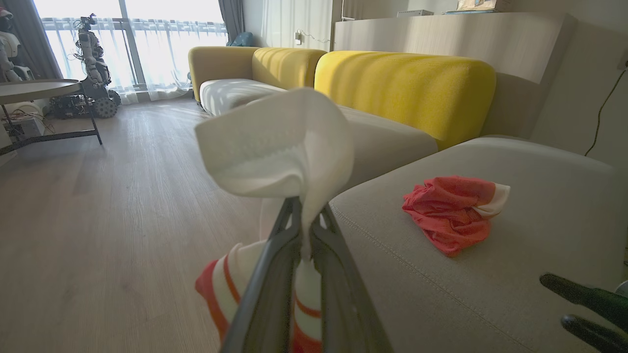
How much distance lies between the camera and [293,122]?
4.00 inches

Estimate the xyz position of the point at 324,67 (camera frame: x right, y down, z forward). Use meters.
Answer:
(0.087, -0.727, 1.705)

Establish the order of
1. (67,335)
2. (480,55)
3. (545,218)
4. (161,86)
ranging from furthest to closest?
(161,86), (480,55), (67,335), (545,218)

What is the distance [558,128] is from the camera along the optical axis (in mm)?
1145

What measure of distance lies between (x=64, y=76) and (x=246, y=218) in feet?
9.755

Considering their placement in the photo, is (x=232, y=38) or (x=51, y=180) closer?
(x=51, y=180)

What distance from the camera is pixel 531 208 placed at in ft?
1.752

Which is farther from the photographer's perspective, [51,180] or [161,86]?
[161,86]

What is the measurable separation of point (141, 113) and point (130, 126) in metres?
0.528

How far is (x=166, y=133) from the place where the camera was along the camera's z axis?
6.538 ft

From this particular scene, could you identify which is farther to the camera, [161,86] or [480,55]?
[161,86]

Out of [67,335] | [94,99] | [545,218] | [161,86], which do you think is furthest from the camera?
[161,86]

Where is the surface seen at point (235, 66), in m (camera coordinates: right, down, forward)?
(-0.836, -1.133, 2.615)

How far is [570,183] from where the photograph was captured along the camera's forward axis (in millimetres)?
642

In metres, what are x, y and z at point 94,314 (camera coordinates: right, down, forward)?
(-0.621, 0.414, 0.655)

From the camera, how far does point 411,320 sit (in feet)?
1.392

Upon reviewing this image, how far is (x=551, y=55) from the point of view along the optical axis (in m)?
0.968

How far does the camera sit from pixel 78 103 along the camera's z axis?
2.314m

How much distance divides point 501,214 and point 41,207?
1790 mm

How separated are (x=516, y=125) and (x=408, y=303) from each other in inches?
45.73

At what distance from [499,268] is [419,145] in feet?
2.295

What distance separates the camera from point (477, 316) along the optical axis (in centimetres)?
35.6

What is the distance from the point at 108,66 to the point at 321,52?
2.687 meters
